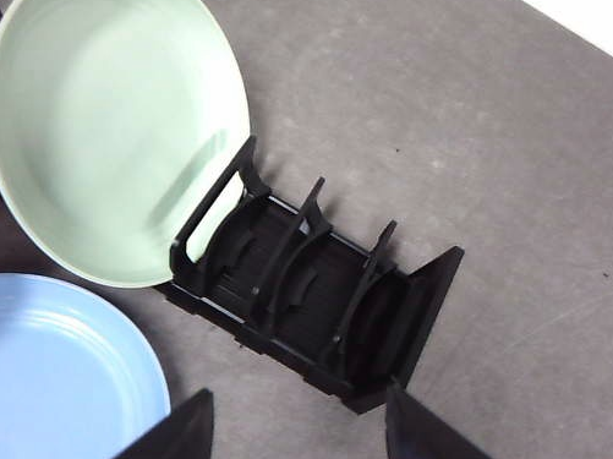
Input: Moving right, would the black dish rack at pixel 326,305 be retreating from the gripper?
a. Yes b. No
Output: a
Input: Which side is the black dish rack at pixel 326,305 on compared to the green plate at pixel 115,104 in the image, right or left?
a. right b. left
Output: a
Input: with the green plate at pixel 115,104 as reference, is the black dish rack at pixel 326,305 up or down in the image
a. down b. up
Output: a
